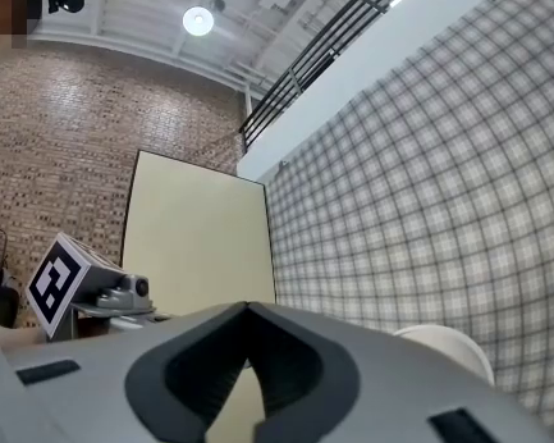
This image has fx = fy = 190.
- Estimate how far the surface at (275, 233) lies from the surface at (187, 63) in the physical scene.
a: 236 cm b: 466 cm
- b
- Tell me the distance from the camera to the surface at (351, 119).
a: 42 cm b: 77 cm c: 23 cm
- b
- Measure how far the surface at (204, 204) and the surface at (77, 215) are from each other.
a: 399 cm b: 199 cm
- b
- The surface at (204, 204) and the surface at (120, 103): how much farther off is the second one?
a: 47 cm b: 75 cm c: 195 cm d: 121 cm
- d
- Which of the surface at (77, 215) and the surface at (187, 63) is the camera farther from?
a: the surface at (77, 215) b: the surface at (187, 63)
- b
